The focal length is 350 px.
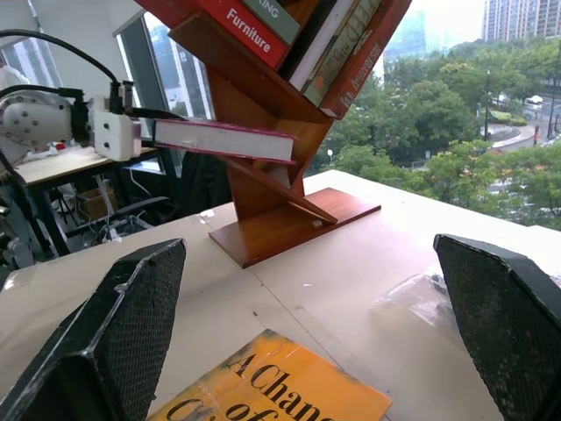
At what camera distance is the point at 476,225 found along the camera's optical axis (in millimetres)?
485

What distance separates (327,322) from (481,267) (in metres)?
0.282

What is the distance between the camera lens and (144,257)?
3.07 inches

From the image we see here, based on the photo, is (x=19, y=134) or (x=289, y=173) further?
(x=289, y=173)

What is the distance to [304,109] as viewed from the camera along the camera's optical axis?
485 mm

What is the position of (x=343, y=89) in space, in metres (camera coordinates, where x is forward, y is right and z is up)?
(0.466, 0.090, 0.164)

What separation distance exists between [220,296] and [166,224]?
12.79 inches

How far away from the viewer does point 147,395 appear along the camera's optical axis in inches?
2.86

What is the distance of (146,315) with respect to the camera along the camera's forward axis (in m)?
0.074

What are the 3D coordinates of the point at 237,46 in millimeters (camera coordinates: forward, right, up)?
(402, -45, 193)

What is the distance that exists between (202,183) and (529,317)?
1011mm

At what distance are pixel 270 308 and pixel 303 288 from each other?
0.048 m

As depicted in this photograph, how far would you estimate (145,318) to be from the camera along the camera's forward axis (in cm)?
7.3

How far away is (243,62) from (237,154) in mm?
136

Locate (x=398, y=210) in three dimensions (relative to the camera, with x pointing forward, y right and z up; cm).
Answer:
(55.7, 19.6, 0.1)

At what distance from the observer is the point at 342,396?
0.781 ft

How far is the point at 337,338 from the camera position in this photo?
318mm

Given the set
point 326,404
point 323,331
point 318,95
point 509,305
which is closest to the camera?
point 509,305

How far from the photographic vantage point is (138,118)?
34.6 cm

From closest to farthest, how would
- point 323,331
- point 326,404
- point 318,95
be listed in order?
point 326,404 < point 323,331 < point 318,95

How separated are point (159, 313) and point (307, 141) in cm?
47.1

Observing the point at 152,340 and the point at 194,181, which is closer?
the point at 152,340

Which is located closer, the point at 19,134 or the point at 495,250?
the point at 495,250
